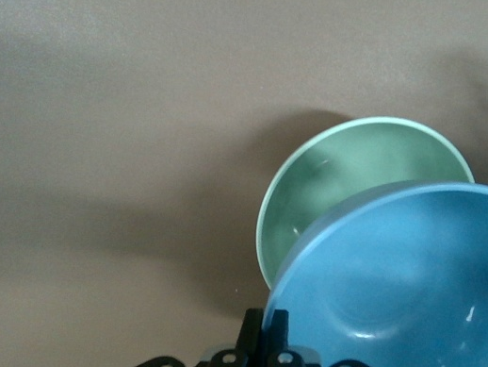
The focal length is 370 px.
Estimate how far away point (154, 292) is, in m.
0.26
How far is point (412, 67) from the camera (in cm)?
23.5
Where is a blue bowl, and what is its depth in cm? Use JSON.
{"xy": [438, 296], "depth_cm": 19.4}
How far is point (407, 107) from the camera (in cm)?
24.2
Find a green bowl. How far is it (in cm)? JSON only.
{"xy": [362, 179], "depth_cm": 24.0}
